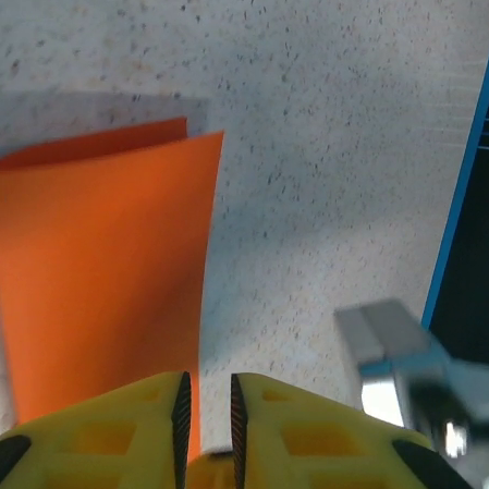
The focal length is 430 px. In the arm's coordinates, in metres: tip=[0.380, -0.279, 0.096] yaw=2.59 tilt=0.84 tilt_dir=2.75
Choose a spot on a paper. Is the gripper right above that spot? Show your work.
Paper: pixel (102, 259)
Going straight down, the gripper lands at: (37, 282)
Gap right in the picture ≈ 0.026 m
Gap up in the picture ≈ 0.000 m
Picture right, in the arm's axes = (cos(yaw), sin(yaw)) = (cos(2.59), sin(2.59)) = (-0.852, 0.524)
Picture up, in the arm's axes = (-sin(yaw), cos(yaw)) = (-0.524, -0.852)
Move = gap right × picture right + gap up × picture up = 0.026 × (-0.852, 0.524) + 0.000 × (-0.524, -0.852) = (-0.022, 0.014) m
New position = tip + move = (0.380, -0.279) + (-0.022, 0.014) = (0.358, -0.265) m
Distance to move = √((-0.022)² + 0.014²) = 0.026 m
Lined up (within 0.02 m)? 0.026 ≥ 0.02, so no
